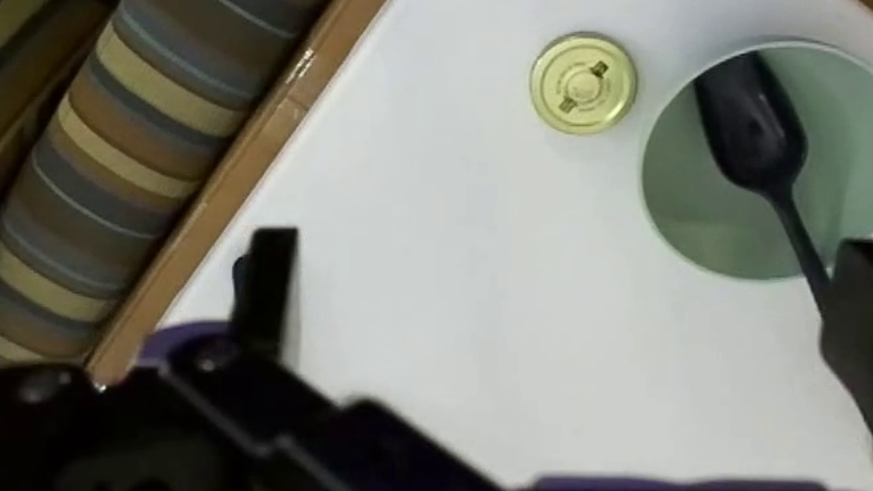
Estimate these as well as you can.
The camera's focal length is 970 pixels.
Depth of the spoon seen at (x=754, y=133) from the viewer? around 58.4cm
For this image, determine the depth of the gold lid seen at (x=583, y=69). around 62.1cm
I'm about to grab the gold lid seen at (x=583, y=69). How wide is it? around 6.6cm
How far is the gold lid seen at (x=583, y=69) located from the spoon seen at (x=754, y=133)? around 11.1cm
